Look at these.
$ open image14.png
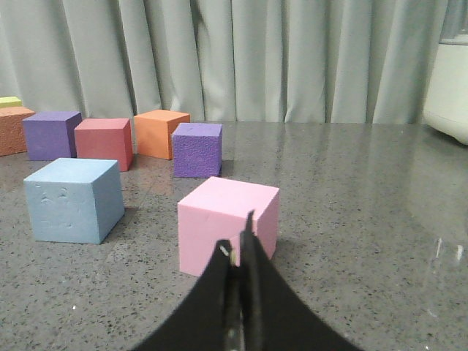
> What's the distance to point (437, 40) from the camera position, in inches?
27.5 inches
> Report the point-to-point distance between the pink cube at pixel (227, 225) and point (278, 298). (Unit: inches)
6.8 inches
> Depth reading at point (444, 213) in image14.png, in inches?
15.1 inches
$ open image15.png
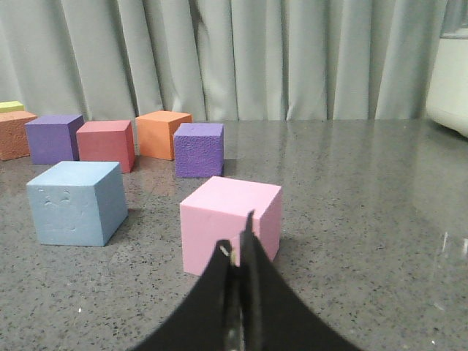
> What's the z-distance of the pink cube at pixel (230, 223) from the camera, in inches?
9.8 inches
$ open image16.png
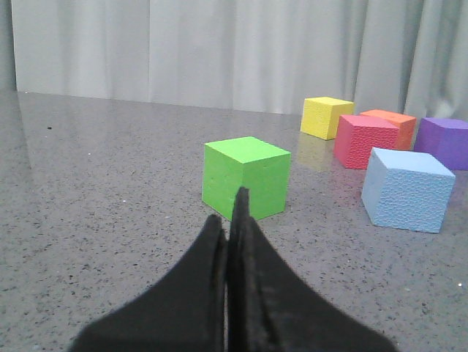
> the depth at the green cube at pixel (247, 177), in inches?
12.1 inches
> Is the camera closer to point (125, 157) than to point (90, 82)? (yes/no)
yes
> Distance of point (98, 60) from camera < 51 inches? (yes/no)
yes
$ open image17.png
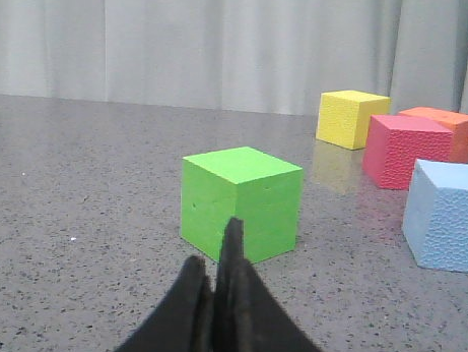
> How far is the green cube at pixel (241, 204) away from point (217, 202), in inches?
0.7 inches
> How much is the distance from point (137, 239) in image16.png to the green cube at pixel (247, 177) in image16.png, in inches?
4.1 inches
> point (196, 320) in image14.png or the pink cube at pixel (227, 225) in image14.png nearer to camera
point (196, 320) in image14.png
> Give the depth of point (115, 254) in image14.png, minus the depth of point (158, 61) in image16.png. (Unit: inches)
-17.6 inches
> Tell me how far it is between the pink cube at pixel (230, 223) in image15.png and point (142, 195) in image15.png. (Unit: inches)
7.8 inches
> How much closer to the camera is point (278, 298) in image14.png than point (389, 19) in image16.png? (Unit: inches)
24.4 inches
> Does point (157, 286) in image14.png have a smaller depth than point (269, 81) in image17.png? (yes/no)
yes
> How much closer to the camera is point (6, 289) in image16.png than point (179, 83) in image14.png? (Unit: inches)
20.6 inches
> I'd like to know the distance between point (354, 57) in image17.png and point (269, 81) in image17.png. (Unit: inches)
5.1 inches
